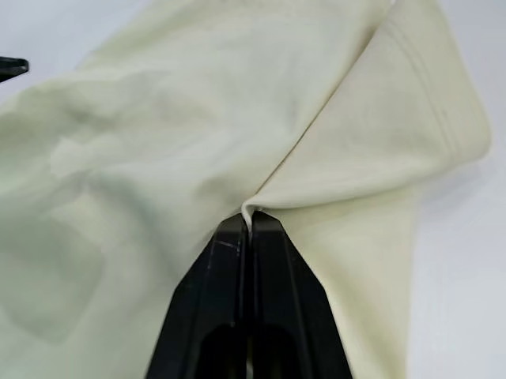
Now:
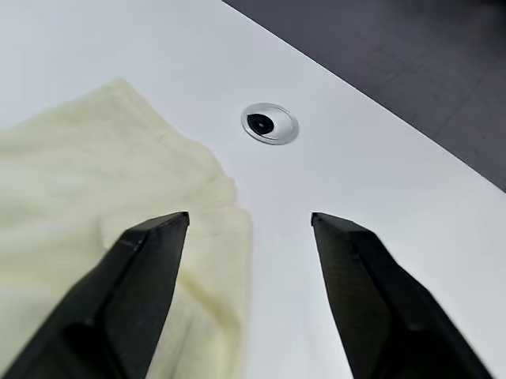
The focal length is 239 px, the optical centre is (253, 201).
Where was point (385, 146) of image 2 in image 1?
out of view
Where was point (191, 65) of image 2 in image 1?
out of view
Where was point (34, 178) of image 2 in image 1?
[171, 91]
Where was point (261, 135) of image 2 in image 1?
out of view
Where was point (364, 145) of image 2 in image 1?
out of view
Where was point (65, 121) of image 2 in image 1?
[183, 28]
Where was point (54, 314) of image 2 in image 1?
on the gripper
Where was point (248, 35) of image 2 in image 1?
out of view
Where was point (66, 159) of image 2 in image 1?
[197, 67]
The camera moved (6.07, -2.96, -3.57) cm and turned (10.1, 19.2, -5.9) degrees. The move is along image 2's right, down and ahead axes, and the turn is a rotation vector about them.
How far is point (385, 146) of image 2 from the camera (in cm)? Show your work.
Same point in image 1: out of view, so can't triangulate
Estimated depth ≈ 25.1 cm
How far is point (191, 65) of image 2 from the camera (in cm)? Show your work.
Same point in image 1: out of view, so can't triangulate
Estimated depth ≈ 25.6 cm
